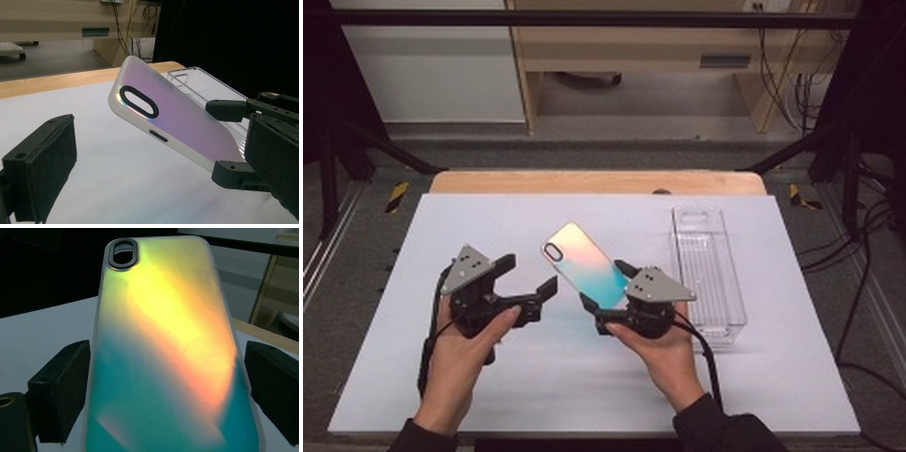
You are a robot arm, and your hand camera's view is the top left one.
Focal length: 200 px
> Distance of pixel (48, 103) from the lens? Measure in millimeters. Number only.
376
> Looking at this photo, what's the depth of pixel (140, 210)? Measure in millimeters. Number only.
251
> depth check: pixel (81, 86) beyond the case @ (174, 116)? Reply YES or NO.
YES.
> From the camera, how far is pixel (97, 46)? Measure in millimeters. Number only.
2067
> Could you estimate how far pixel (298, 151) is from the camera? Measure in millimeters. Number only.
68
> distance camera pixel (94, 156)
Measure in millimeters. Number only.
302
> Tell me the distance from the viewpoint to pixel (189, 45). Measure in millimeters. Number only.
1540
